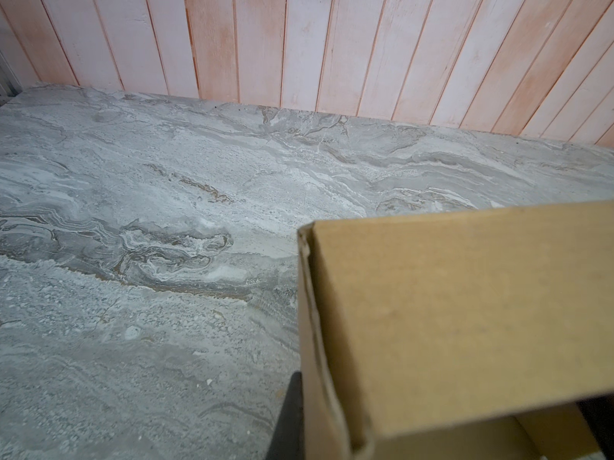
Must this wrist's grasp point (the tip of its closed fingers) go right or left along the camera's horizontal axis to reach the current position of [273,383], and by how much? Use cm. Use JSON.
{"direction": "left", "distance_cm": 2.5}

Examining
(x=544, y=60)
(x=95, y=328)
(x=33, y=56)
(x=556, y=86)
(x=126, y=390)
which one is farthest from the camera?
(x=556, y=86)

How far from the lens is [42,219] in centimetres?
25.1

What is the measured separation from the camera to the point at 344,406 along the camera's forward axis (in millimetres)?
49

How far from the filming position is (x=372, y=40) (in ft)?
1.355

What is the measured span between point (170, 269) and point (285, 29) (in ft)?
1.203

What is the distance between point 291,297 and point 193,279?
0.089 meters

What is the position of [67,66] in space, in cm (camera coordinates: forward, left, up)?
(41.2, 37.2, 23.8)

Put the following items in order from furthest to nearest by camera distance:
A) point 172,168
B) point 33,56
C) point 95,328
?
point 33,56, point 172,168, point 95,328

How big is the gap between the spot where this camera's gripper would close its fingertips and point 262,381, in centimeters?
11.1

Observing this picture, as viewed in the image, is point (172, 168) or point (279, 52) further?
point (279, 52)

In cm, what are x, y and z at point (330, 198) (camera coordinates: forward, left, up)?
(32.5, -2.9, 3.6)

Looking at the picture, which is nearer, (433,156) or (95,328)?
(95,328)

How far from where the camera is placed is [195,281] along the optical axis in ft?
0.755

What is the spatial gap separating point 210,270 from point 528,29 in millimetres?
580

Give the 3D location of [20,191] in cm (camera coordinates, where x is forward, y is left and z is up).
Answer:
(27.0, 29.5, 3.8)

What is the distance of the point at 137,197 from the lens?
0.285 meters

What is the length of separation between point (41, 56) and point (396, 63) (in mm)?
553

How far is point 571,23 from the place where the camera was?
1.353 ft

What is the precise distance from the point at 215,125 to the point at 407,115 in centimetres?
34.9

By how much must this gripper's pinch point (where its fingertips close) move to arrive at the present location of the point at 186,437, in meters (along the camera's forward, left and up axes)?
(0.068, 0.076, -0.070)

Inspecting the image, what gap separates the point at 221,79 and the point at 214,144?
142 mm

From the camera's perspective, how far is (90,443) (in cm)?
15.3

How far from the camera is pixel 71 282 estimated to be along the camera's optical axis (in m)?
0.215

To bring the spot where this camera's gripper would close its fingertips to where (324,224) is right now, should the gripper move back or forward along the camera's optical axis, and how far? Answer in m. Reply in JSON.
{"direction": "back", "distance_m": 0.023}

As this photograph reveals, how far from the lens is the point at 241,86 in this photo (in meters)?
0.445
